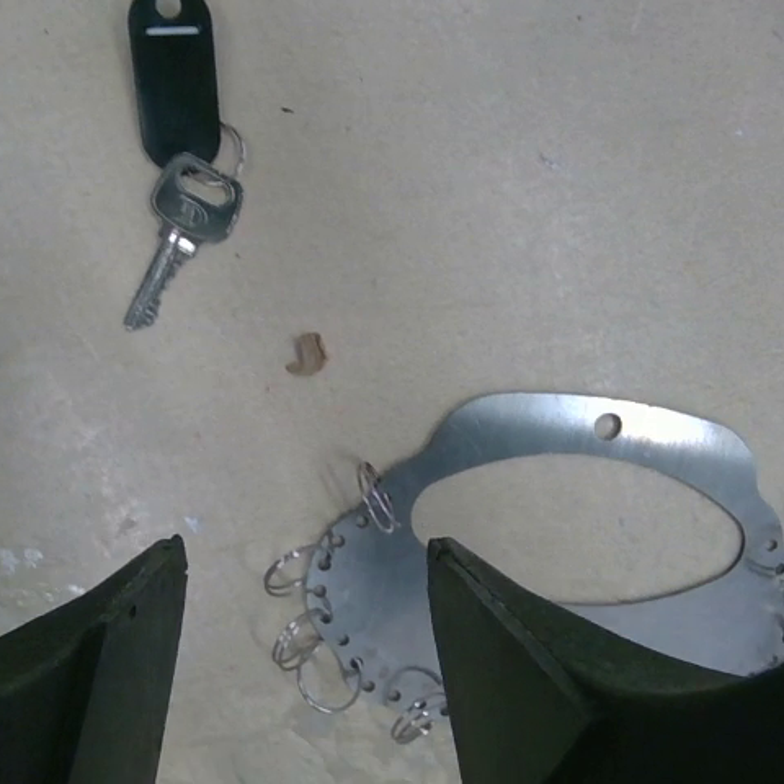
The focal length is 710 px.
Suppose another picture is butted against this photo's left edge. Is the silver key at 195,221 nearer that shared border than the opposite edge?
yes

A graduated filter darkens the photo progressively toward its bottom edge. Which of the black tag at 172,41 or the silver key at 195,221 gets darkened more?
the silver key

